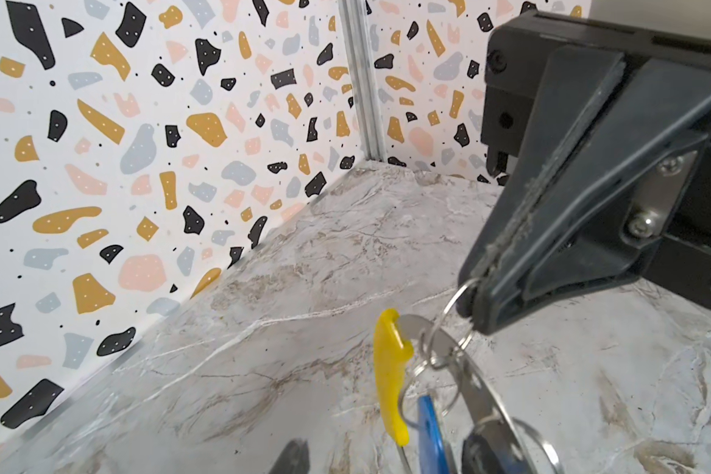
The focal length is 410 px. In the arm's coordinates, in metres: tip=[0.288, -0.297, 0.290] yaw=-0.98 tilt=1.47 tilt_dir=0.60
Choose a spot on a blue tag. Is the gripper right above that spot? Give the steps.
Blue tag: pixel (432, 456)
Where the gripper would land: below the image
Offset right in the image ≈ 0.013 m
Offset up in the image ≈ 0.009 m
Image right, in the arm's axes = (cos(yaw), sin(yaw)) = (cos(-0.98), sin(-0.98)) = (0.557, -0.830)
Image up, in the arm's axes = (-sin(yaw), cos(yaw)) = (0.830, 0.557)
Move = offset right · image right + offset up · image up = 0.013 · (0.557, -0.830) + 0.009 · (0.830, 0.557) = (0.015, -0.006) m
Target = tip + move = (0.288, -0.297) + (0.015, -0.006) = (0.303, -0.303) m
Length of the move = √(0.015² + (-0.006)²) = 0.016 m
Lined up (within 0.02 m)? 0.016 < 0.02, so yes
